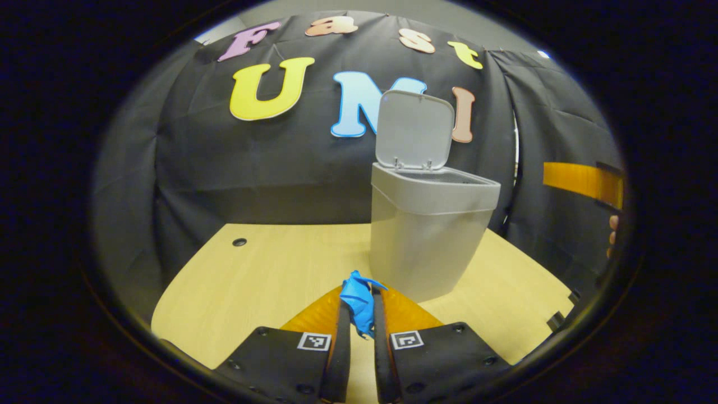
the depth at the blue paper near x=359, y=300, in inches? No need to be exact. 4 in
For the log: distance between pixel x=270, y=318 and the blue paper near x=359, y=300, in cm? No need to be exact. 31 cm
